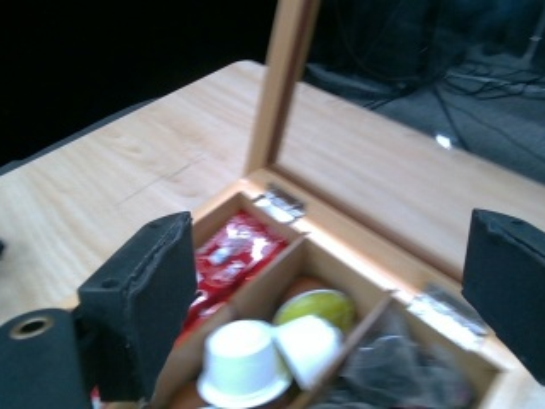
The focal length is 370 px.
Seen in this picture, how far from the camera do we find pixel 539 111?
4.604 ft

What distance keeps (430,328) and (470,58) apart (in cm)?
180.7

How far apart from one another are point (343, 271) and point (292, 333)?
0.052 m

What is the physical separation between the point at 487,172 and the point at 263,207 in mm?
261

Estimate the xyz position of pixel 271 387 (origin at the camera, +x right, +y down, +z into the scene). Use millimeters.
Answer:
(0, 100, 203)

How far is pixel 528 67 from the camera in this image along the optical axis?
63.11 inches

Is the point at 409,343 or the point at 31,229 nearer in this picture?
the point at 409,343

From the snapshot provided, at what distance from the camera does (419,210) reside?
356mm

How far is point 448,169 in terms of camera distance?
0.390 meters

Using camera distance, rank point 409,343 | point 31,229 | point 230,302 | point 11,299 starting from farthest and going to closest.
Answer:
1. point 31,229
2. point 11,299
3. point 230,302
4. point 409,343

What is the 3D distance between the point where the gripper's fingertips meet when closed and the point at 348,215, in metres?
0.139

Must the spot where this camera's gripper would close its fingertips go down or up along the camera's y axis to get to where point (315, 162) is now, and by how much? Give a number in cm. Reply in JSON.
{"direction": "up", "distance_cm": 5.4}

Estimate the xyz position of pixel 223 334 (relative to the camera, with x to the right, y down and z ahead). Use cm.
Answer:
(-2.7, 7.4, 21.3)

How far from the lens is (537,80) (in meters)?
1.548

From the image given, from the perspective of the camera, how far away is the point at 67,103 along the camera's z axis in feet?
2.688

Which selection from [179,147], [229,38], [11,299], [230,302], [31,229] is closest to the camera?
[230,302]

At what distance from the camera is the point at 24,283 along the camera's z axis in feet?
1.126

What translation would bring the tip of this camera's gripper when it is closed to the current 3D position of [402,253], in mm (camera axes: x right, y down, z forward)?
(63, 23, 109)

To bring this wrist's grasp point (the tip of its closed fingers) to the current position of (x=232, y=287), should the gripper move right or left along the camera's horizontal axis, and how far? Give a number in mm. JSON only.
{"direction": "left", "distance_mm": 43}

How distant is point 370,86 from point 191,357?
1.544m

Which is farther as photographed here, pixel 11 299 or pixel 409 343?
pixel 11 299

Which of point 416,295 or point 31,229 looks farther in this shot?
point 31,229

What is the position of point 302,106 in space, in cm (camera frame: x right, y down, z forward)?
(4.1, -13.3, 50.0)

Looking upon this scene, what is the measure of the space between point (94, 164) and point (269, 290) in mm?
310

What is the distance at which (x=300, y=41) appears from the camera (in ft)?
0.813

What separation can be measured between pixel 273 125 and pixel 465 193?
0.222 m

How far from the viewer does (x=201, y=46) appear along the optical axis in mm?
1035
